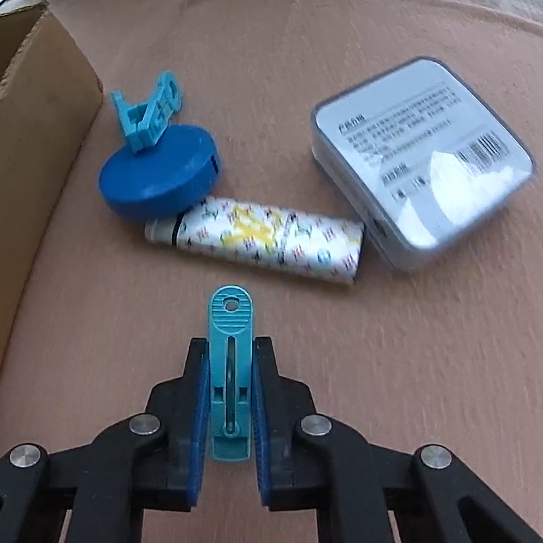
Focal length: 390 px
- Reading the photo as a north-up map, which of the patterned tube or the teal clothespin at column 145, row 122 would you reach first when walking in from its northern edge?
- The teal clothespin
- If a robot mixed up left and right and fetched what it thought was the right one of the patterned tube and the blue disc in this image, which would it bring, the patterned tube or the blue disc?
- The blue disc
- When the patterned tube is pulled away from the teal clothespin, which side of the patterned tube goes first, left or right?
- Right
